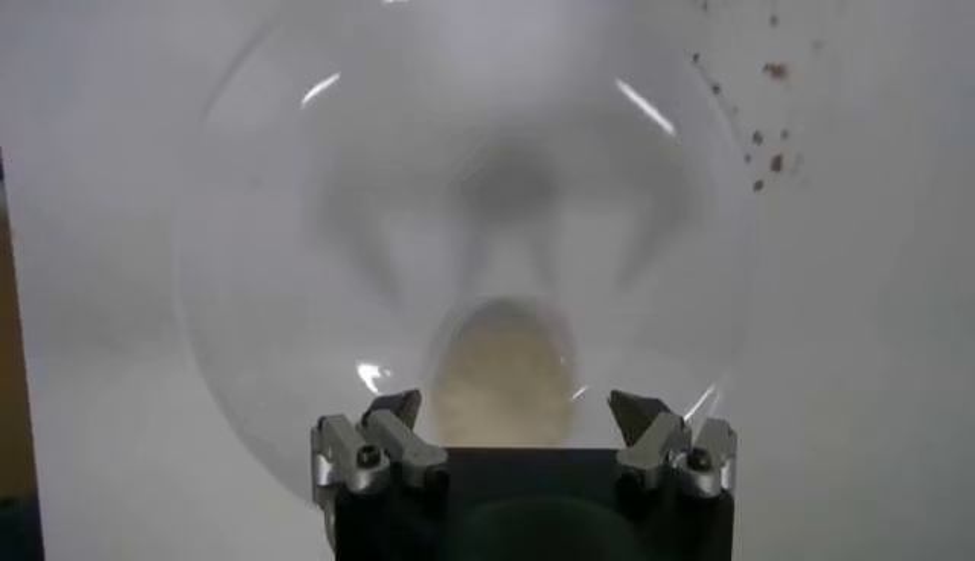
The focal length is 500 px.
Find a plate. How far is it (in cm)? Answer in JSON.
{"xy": [306, 275], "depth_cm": 28.1}
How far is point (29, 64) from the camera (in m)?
0.267
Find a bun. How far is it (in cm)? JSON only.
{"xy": [501, 381], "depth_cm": 29.2}
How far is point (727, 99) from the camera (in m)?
0.299
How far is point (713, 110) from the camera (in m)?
0.292
